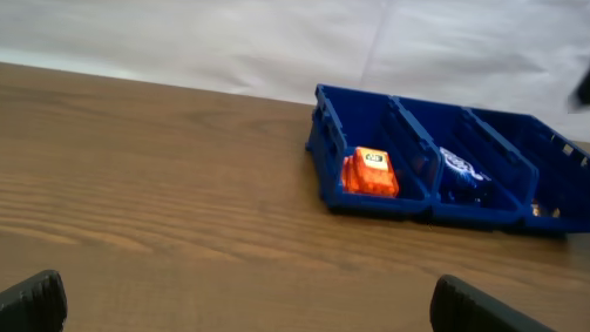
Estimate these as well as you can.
How far from the tips of my gripper is the orange candy near (367, 175)? Measure in cm.
31.7

right of the claw: the blue three-compartment tray near (361, 124)? Yes or no?
yes

By how much should the gripper move forward to bring its tips level with the blue three-compartment tray near (361, 124)? Measure in cm.
40.2

